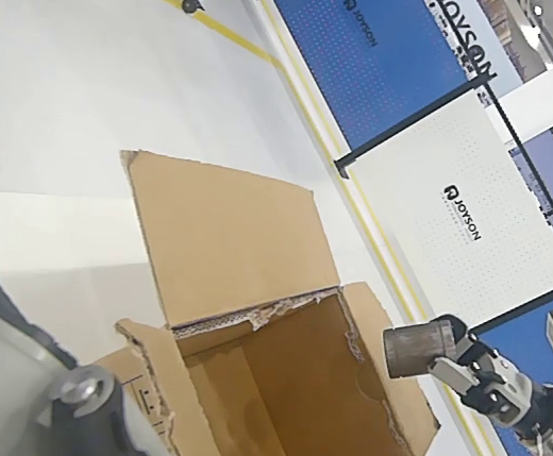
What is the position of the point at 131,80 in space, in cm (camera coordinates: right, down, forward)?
(-50.9, -52.7, 195.9)

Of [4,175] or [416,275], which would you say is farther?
[416,275]

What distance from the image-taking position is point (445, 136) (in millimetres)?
3044

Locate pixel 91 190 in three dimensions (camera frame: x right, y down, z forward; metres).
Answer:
(-0.497, -0.101, 1.520)

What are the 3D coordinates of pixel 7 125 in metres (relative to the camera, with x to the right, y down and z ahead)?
(-0.660, -0.253, 1.410)

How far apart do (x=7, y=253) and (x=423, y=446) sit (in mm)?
481

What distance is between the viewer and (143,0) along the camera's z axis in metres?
2.340

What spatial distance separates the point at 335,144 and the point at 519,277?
1476mm

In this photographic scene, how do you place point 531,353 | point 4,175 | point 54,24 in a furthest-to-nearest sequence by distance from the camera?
point 531,353 → point 54,24 → point 4,175

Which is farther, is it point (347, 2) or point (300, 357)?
point (347, 2)

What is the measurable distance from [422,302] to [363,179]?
0.893 metres

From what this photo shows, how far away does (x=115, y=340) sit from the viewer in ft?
1.669

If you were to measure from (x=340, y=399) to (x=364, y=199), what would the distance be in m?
2.810

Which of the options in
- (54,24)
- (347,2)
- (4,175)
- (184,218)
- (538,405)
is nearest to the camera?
(184,218)

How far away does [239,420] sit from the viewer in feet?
1.935

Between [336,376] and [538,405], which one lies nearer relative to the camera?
[538,405]

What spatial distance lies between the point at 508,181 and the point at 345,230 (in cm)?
102.6

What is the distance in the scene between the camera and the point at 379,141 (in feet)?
10.672

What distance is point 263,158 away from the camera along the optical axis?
2.571 meters

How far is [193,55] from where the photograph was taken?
8.104 feet

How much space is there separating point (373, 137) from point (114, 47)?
1.767 metres

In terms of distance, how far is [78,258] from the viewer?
526mm

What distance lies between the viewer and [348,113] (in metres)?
3.366
